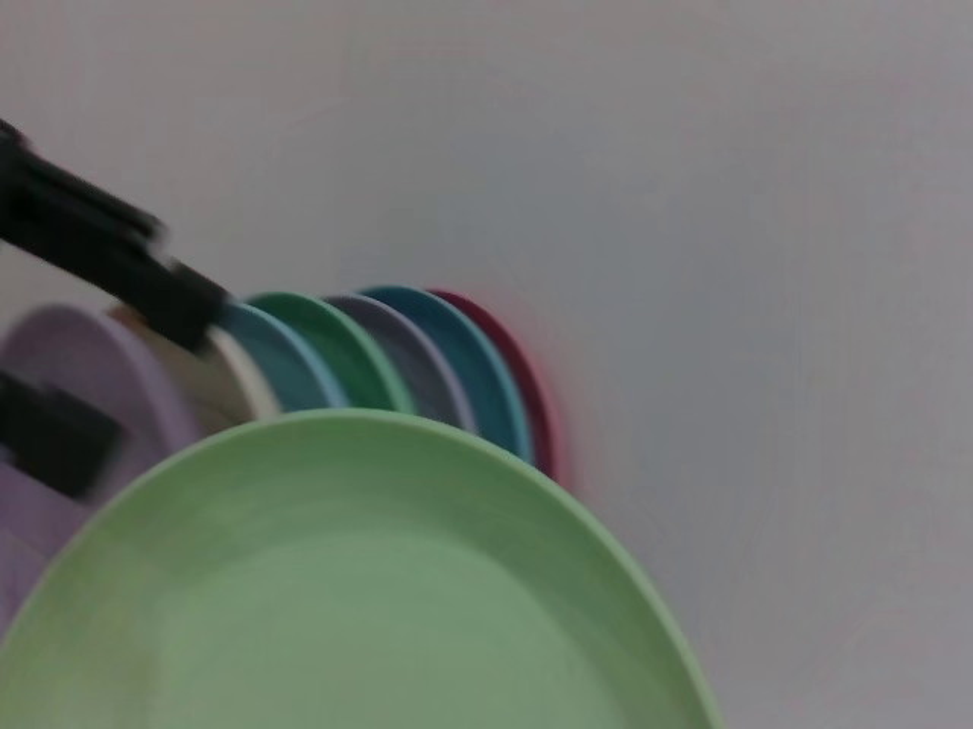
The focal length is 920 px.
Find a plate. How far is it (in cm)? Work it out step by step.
Pixel: (475, 357)
Endpoints: (401, 287), (531, 442)
Size in the image = sqrt((531 - 401)^2 + (442 - 287)^2) = 202 px
True size ≈ 10.8 cm
Distance from the camera = focal length * true size / size in the image = 920 * 10.8 / 202 = 49.2 cm
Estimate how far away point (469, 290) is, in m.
0.52
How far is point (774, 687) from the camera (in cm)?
44.3
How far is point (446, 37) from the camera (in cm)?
51.6
